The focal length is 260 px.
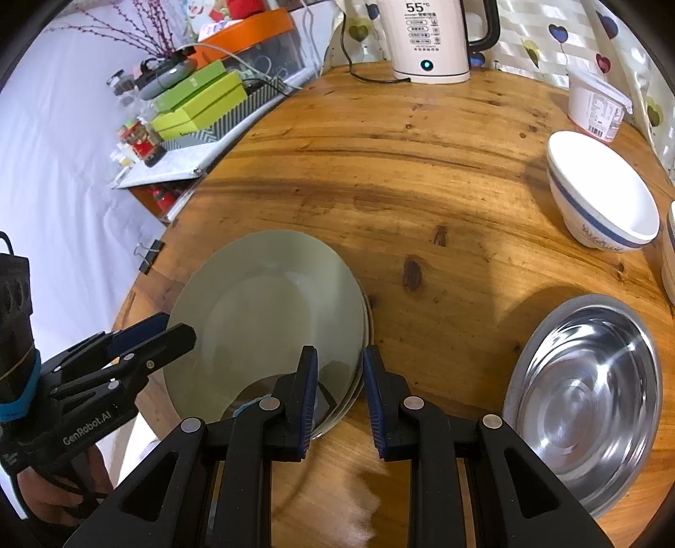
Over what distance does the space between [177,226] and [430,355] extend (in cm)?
33.5

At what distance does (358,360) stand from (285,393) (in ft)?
0.158

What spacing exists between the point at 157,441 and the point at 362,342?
21.2cm

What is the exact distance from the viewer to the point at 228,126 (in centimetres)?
40.5

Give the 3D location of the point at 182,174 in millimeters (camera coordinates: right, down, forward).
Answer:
(-294, -214, 398)

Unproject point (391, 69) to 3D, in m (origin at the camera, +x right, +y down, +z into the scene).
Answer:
(0.110, -0.441, 0.381)

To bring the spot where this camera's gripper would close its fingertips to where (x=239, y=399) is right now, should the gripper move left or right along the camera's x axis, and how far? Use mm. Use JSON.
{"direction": "left", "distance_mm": 61}

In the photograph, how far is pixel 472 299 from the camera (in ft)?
0.495

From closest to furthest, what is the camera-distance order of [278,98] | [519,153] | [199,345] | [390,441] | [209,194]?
[390,441], [199,345], [519,153], [209,194], [278,98]

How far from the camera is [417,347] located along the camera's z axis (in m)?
0.149

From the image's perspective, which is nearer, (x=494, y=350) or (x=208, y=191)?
(x=494, y=350)

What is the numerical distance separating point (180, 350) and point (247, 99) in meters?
0.505

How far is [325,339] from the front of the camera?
13.9 cm

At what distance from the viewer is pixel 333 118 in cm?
31.0

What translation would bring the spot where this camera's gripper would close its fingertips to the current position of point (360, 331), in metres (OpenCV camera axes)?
(0.011, -0.014, -0.001)

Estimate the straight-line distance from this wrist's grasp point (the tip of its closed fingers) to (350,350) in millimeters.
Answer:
8

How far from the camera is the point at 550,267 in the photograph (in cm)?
14.1

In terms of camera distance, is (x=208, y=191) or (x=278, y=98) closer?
(x=208, y=191)

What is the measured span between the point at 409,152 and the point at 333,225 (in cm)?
11.6

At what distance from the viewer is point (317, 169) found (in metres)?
0.255

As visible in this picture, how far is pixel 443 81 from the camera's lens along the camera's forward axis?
300 millimetres

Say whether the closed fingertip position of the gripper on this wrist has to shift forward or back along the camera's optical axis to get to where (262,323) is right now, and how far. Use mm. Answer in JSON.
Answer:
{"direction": "forward", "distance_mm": 36}

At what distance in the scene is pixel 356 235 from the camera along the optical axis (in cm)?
20.0

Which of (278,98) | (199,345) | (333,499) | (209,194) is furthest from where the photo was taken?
(278,98)

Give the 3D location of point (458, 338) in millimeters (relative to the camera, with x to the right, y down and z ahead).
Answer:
(74, 32, 143)

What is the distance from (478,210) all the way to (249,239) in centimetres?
18.0

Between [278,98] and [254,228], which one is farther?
[278,98]
